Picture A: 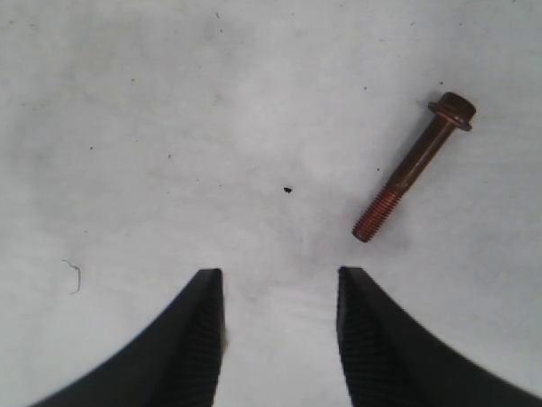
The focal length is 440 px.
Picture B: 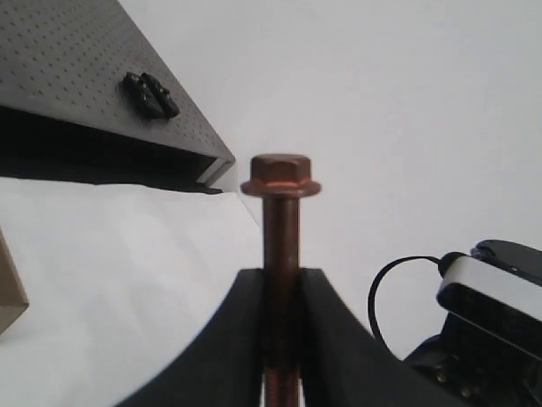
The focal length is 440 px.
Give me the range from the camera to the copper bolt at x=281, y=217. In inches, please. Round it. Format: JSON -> {"result_in": 4}
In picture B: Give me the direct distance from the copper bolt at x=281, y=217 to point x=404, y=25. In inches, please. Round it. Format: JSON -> {"result_in": 32}
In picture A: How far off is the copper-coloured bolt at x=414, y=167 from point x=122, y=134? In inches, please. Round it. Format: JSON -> {"result_in": 6}
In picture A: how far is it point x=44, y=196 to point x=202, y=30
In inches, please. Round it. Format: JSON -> {"result_in": 5}
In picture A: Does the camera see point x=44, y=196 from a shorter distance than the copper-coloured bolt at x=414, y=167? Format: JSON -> {"result": false}
